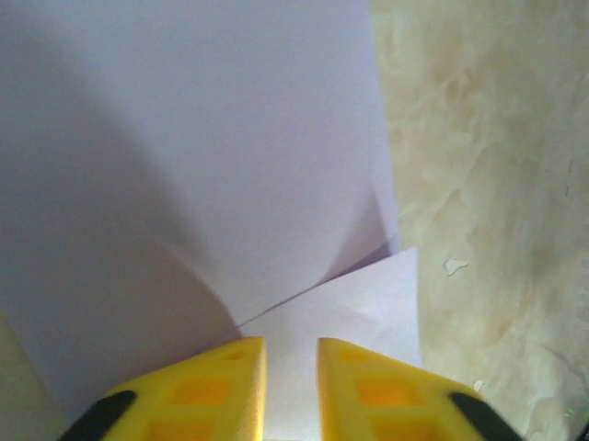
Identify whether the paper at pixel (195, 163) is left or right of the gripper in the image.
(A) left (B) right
A
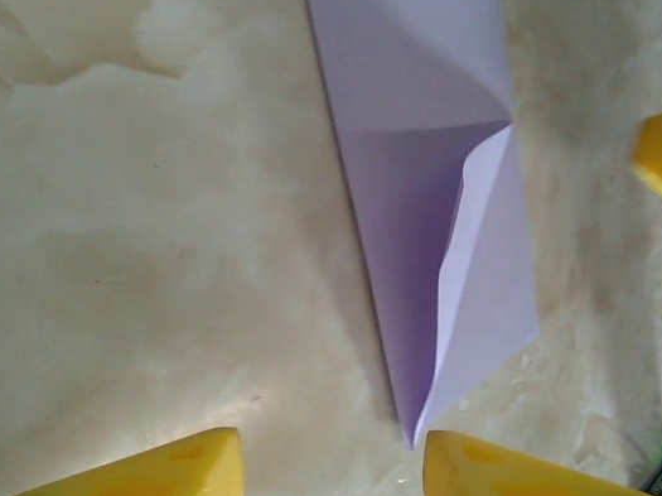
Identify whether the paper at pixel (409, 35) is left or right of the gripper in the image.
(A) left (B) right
B
